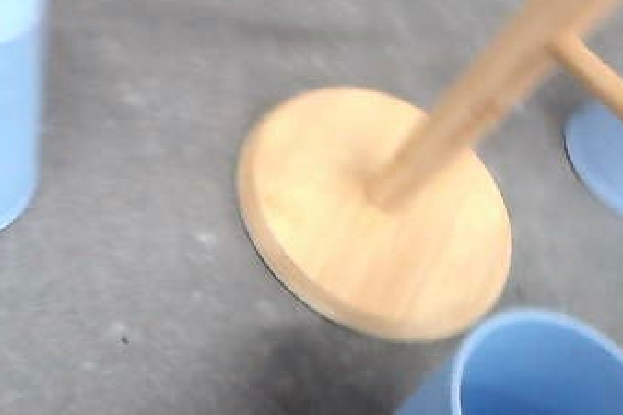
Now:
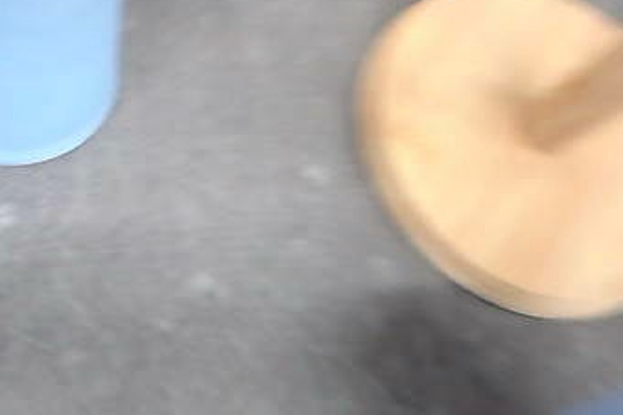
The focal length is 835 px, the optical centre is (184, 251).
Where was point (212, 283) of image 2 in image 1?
[126, 329]
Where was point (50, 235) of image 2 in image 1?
out of view
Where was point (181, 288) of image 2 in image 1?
[101, 336]
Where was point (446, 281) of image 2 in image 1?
[319, 317]
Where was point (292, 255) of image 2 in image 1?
[192, 305]
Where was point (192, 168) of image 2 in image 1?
[104, 240]
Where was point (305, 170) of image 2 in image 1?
[197, 237]
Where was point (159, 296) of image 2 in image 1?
[82, 343]
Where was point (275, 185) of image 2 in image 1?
[174, 250]
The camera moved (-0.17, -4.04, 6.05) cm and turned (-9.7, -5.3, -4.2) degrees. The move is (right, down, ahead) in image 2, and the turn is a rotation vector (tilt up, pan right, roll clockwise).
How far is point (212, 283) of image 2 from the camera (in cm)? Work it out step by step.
Same point in image 1: (126, 329)
Lens distortion: small
Corrected for the turn = (126, 329) rotated by (9.7, 5.3, 4.2) degrees = (203, 186)
Disparity in y = 186 - 283 = -97 px
Pixels from centre = 186 - 251 = -65 px
Depth = (focal length · move down - pixels from centre · move ahead) / disparity = (835 · (-4.04) - (-65) · 6.05) / (-97) = (-3373.4 - (-393.25)) / (-97) = -2980.15 / (-97) = 30.7 cm
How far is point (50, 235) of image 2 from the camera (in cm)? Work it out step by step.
Same point in image 1: out of view, so can't triangulate
Estimated depth ≈ 30.4 cm
